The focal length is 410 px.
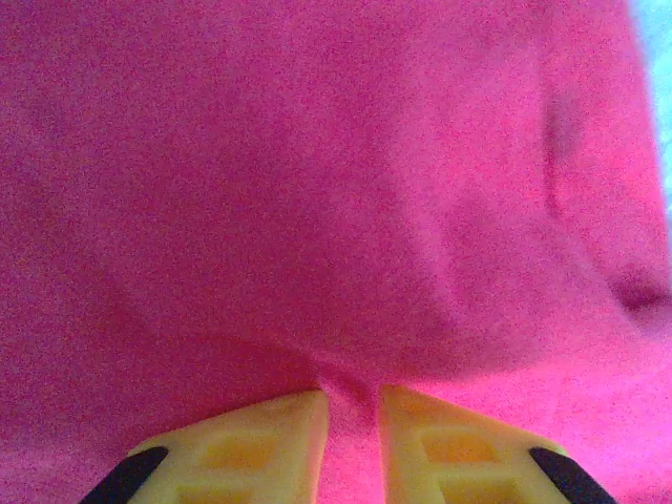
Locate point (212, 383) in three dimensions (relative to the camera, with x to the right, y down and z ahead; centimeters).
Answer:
(-2.4, 2.5, 7.7)

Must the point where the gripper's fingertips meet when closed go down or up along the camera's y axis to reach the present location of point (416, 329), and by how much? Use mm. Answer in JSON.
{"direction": "up", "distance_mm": 19}

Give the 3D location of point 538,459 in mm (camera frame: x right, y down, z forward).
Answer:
(29, 31, 60)

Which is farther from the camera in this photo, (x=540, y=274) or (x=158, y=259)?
(x=540, y=274)

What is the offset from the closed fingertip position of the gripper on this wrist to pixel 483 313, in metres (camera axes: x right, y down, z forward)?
(0.031, -0.021, 0.000)

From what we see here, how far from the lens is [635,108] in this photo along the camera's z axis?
92mm

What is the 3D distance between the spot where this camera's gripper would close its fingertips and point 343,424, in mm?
5

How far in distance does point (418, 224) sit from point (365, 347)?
28 millimetres

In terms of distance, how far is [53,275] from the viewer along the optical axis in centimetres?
6.0

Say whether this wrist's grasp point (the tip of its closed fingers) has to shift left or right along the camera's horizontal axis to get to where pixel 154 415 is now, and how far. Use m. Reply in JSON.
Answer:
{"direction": "left", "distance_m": 0.036}

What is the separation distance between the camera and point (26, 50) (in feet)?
0.162

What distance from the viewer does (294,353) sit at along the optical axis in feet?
0.266

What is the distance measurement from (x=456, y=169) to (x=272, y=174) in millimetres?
36

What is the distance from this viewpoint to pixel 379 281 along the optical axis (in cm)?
8.1

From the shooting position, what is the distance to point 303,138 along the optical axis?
0.212 ft

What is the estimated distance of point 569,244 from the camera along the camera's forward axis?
9.7 cm

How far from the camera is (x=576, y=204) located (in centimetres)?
9.5

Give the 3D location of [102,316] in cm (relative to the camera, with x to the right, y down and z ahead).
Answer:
(-3.8, 1.0, 6.5)

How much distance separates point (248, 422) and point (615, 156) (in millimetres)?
98

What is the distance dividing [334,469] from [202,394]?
0.137 ft

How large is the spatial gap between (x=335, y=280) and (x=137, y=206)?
36 mm

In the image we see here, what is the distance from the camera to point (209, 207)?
0.065 metres

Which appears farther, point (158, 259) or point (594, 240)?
point (594, 240)

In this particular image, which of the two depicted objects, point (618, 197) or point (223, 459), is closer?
point (223, 459)

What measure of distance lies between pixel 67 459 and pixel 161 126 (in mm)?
61
